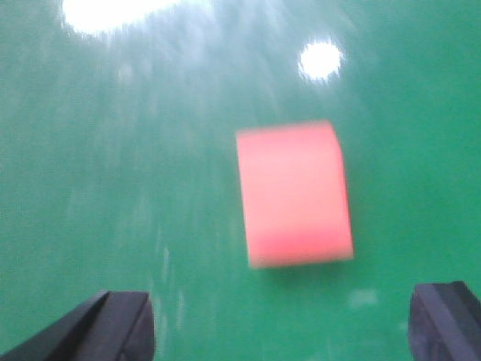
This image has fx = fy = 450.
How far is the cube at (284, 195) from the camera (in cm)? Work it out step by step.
Real span ≈ 3.5 cm
Edges: (242, 200), (346, 188)
Span in the image = √((346 - 242)² + (200 - 188)²) = 105 px
Depth = focal length · real span / span in the image = 450 · 3.5 / 105 = 15.0 cm
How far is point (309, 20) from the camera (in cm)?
18.7
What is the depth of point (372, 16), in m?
0.187
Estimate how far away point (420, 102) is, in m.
0.184
